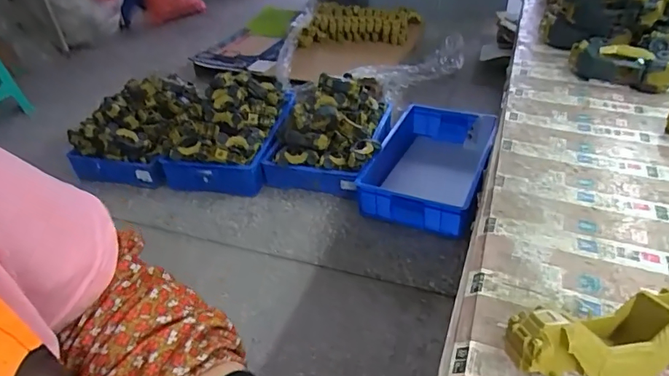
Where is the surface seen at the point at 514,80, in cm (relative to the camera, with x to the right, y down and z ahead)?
(34.6, -20.7, 89.3)

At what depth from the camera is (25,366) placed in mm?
235

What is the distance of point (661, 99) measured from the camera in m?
0.817

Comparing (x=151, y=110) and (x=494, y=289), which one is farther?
(x=151, y=110)

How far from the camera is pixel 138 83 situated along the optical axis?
2031 mm

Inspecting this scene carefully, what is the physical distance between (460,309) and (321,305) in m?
0.923

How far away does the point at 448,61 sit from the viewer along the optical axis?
277.5cm

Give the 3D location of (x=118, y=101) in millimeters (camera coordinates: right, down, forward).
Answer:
(-912, -364, 1958)

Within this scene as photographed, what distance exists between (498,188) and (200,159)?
4.495 ft

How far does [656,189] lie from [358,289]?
901mm

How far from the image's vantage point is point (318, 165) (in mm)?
1754

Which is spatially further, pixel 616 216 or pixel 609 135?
pixel 609 135

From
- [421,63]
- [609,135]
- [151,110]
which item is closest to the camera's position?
[609,135]

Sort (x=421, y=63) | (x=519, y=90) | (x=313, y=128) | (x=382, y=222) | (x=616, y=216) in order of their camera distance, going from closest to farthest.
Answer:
(x=616, y=216) < (x=519, y=90) < (x=382, y=222) < (x=313, y=128) < (x=421, y=63)

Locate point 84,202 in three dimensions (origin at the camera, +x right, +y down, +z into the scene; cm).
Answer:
(-18.7, 1.1, 34.7)

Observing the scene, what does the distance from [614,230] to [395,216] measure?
1050 mm

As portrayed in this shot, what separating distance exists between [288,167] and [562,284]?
139.9cm

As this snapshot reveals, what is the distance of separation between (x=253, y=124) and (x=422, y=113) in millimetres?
736

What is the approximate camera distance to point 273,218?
5.639 ft

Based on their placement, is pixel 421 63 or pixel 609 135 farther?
pixel 421 63

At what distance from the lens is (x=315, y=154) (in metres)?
1.788

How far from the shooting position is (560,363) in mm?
367

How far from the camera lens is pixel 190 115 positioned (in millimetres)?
1970
